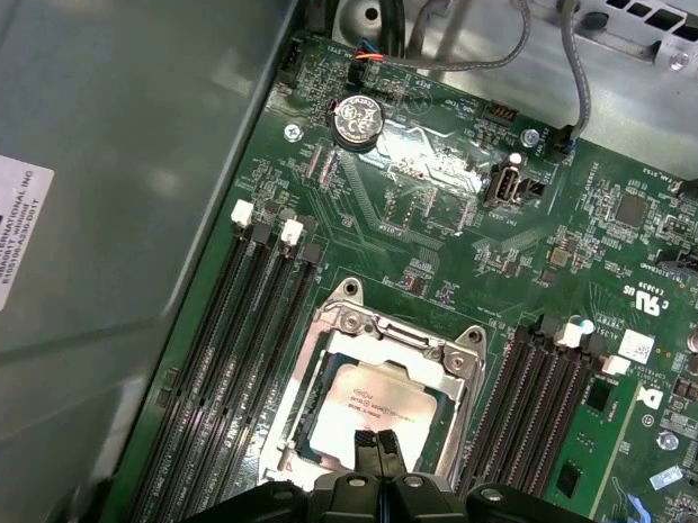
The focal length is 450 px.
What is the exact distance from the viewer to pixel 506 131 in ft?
0.627

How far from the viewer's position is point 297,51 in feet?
0.615

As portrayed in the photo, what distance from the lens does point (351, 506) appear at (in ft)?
0.317

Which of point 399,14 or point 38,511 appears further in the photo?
point 399,14

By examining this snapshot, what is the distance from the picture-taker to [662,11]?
189mm

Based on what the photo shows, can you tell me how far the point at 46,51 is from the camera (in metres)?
0.074

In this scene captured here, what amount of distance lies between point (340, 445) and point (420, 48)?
0.179m

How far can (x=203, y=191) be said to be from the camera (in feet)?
0.554

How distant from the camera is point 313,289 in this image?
0.610 ft

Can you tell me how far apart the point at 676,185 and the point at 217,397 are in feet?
0.703

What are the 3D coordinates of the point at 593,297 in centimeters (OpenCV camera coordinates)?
(10.4, 1.5, 18.9)

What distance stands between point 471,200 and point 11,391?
0.546ft

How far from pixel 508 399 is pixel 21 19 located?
188 millimetres

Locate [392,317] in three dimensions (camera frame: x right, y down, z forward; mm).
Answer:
(18, 23, 184)

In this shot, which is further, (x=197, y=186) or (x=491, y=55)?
(x=491, y=55)

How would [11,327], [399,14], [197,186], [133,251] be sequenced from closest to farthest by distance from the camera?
[11,327] < [133,251] < [197,186] < [399,14]

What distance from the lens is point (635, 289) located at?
189 millimetres

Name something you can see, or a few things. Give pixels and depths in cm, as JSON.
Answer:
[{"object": "motherboard", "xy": [424, 216], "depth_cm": 18.9}, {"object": "cpu cover", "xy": [402, 343], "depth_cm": 18.1}]
